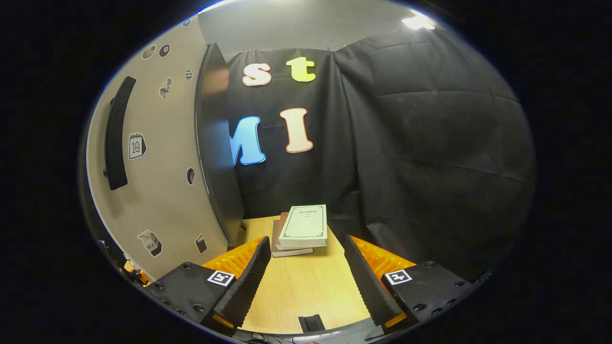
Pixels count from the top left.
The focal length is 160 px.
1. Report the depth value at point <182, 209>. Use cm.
Roughly 21.4 centimeters
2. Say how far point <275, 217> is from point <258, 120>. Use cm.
Roughly 62.9 centimeters
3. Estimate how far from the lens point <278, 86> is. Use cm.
Roughly 78.0 centimeters
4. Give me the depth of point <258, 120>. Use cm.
Roughly 78.0 centimeters
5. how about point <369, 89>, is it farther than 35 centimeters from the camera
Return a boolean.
True
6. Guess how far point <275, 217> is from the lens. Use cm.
Roughly 80.7 centimeters
